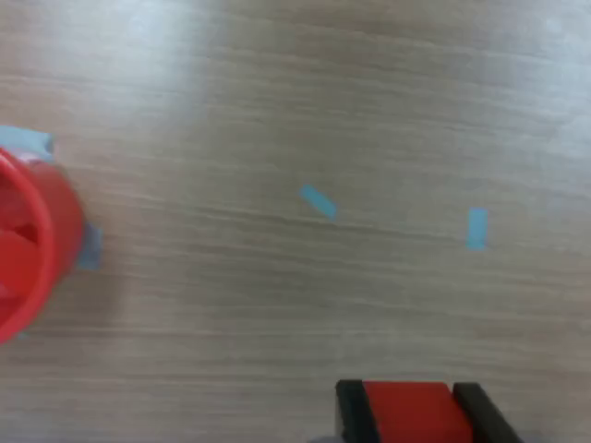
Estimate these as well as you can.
Question: Give me the depth of the point at (27, 217).
A: 0.057 m
B: 0.296 m
C: 0.171 m
D: 0.099 m
Answer: B

Question: The point at (42, 65) is how far from the camera?
A: 0.203 m
B: 0.293 m
Answer: B

Question: Give me the range from the camera to the point at (319, 182).
A: 0.314 m
B: 0.127 m
C: 0.200 m
Answer: A

